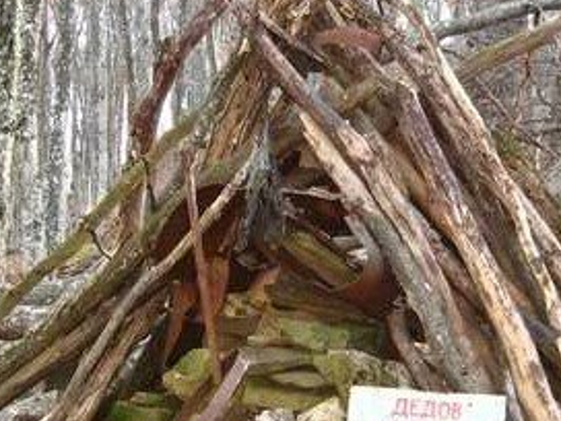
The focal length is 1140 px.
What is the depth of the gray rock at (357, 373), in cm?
392.6
